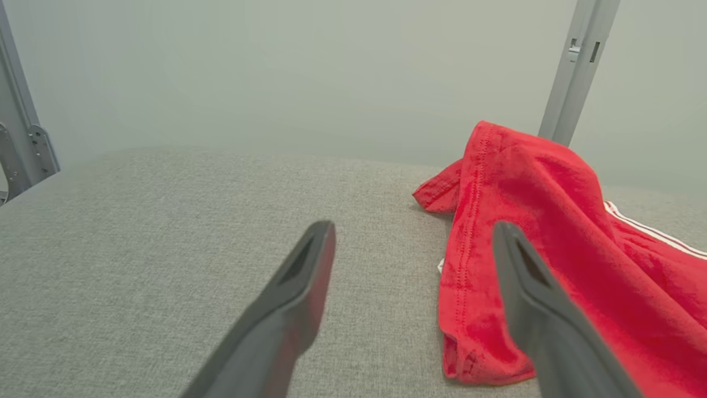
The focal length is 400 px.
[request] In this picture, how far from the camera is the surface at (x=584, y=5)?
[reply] 0.620 m
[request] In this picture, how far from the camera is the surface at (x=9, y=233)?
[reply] 0.327 m
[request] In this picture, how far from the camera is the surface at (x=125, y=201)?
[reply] 0.364 m
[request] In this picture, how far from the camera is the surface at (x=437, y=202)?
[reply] 0.350 m
